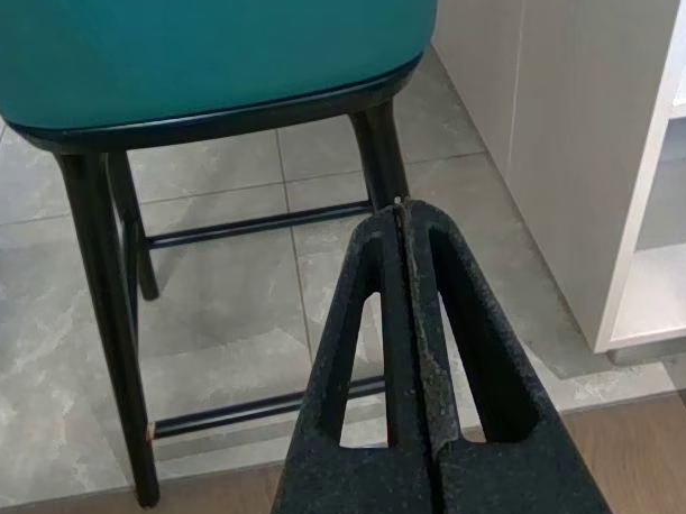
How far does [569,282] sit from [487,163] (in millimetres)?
446

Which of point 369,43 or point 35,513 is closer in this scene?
point 369,43

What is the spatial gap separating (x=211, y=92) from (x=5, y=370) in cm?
73.0

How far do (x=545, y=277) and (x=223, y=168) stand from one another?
0.637 m

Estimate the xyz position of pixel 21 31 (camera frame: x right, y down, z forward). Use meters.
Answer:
(-0.212, -0.149, 0.474)

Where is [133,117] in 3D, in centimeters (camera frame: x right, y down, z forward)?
(-15.7, -10.5, 53.9)

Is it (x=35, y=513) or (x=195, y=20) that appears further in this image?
(x=35, y=513)

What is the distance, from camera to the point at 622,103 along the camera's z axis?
0.713 m

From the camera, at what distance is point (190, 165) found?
1405 mm

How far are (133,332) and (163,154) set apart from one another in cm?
72.6

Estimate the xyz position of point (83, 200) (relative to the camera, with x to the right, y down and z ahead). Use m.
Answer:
(-0.228, -0.051, 0.635)

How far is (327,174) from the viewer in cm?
135.1

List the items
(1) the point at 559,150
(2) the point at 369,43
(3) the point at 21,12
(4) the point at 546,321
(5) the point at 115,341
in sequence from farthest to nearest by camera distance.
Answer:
(4) the point at 546,321 > (1) the point at 559,150 > (5) the point at 115,341 > (2) the point at 369,43 > (3) the point at 21,12

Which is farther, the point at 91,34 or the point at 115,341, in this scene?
the point at 115,341

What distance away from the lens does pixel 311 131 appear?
1450 mm

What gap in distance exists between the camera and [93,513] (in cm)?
89.5

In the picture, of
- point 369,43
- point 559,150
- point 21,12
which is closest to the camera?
point 21,12

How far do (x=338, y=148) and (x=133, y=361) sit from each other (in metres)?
0.748

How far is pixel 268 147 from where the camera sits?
1426 millimetres

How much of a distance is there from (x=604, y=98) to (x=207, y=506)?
0.659 m

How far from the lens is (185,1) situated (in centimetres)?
47.1

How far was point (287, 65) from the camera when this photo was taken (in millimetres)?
527

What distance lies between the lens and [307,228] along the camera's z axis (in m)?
1.245
